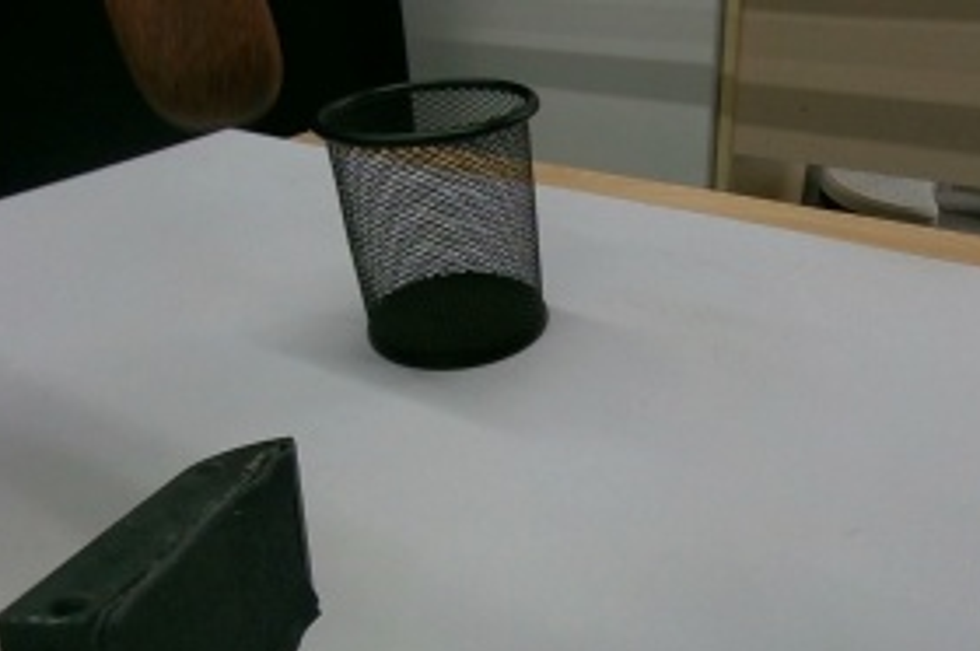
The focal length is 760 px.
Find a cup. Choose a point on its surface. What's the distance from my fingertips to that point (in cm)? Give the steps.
Where the fingertips would meet: pixel (643, 463), depth ≈ 11.2 cm
Cup: pixel (428, 138), depth ≈ 26.8 cm
Forward = object depth - fingertip depth = 26.8 - 11.2 = 15.6 cm
Right of the fingertips ≈ -6.3 cm
Down from the fingertips ≈ -10.6 cm
Straight-line distance = √(forward² + right² + down²) = √(15.6² + (-6.3)² + (-10.6)²) = 19.9 cm
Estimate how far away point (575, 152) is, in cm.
165.0
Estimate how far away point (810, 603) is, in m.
0.22
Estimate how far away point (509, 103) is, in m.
0.32
